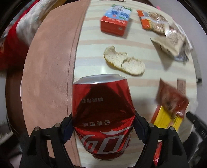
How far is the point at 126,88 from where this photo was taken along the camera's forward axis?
8.2 cm

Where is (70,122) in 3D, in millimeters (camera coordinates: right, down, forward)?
(-39, 41, 79)

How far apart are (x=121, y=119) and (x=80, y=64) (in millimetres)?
129

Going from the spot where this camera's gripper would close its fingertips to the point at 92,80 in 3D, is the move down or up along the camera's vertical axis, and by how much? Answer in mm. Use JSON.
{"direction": "up", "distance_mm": 42}

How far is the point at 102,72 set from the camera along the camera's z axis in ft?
0.498

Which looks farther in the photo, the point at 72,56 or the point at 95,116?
the point at 72,56

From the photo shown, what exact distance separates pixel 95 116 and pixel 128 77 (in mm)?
105

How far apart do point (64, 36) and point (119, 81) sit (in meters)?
0.188

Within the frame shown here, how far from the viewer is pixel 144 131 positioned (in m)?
0.066

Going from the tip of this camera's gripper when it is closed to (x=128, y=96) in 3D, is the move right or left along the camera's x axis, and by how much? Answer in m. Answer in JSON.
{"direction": "right", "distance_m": 0.026}

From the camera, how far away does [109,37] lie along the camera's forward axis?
154mm

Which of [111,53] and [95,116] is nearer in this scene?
[95,116]

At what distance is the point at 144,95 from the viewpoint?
149 mm

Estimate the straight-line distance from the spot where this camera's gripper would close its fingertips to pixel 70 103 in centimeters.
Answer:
7.2

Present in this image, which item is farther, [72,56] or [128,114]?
[72,56]

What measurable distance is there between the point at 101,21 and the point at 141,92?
0.558ft

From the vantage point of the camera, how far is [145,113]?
0.148 metres

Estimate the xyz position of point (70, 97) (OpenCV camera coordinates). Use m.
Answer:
(-0.068, 0.019, 0.152)

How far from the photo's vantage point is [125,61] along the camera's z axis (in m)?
0.149

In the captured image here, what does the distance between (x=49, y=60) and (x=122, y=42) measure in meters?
0.182

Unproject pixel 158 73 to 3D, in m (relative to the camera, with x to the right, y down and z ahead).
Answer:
(0.127, -0.034, 0.151)

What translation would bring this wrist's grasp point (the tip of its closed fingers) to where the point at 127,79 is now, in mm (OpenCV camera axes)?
(46, -52, 20)

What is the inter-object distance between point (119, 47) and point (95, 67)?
0.068m

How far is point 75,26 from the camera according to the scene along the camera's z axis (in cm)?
15.6

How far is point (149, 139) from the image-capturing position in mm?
51
